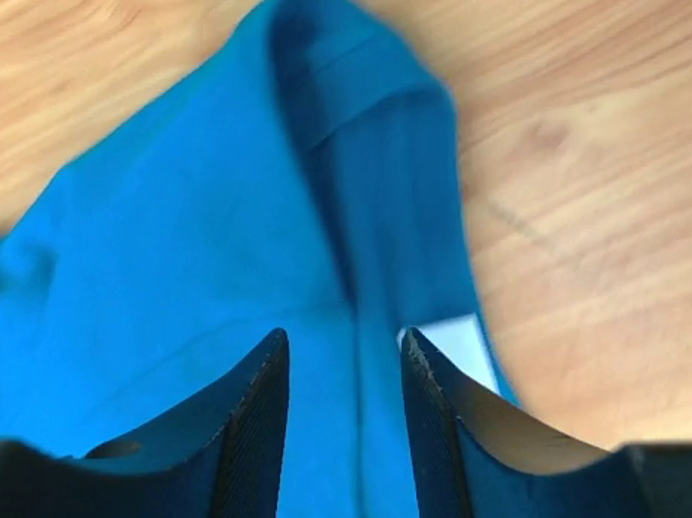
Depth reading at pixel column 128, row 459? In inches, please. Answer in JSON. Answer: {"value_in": 2.8}
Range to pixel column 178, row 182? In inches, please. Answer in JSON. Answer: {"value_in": 6.1}
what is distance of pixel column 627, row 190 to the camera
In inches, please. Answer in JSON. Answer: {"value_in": 5.9}
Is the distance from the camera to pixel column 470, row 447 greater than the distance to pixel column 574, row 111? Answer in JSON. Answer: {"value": false}
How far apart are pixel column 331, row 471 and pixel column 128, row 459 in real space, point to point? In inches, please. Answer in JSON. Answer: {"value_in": 4.5}
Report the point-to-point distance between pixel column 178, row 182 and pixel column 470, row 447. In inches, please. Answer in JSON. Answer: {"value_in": 4.3}
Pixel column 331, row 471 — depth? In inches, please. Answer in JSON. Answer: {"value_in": 6.9}
